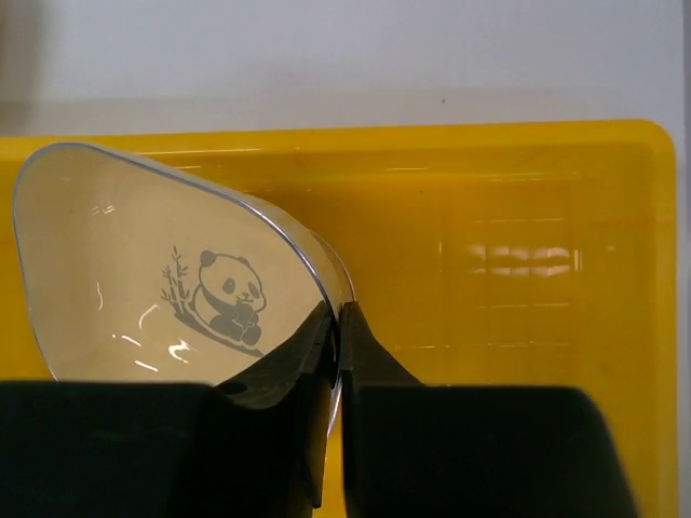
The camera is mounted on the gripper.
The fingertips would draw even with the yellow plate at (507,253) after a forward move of 0.090 m.
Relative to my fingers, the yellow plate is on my right.
